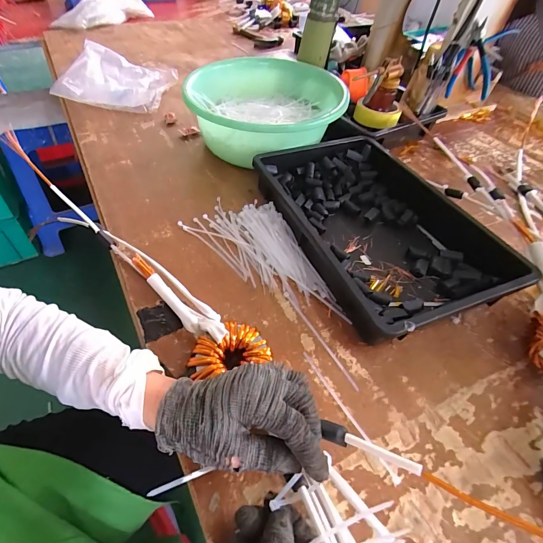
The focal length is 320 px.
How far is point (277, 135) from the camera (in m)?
0.609
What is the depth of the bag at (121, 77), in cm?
80.1
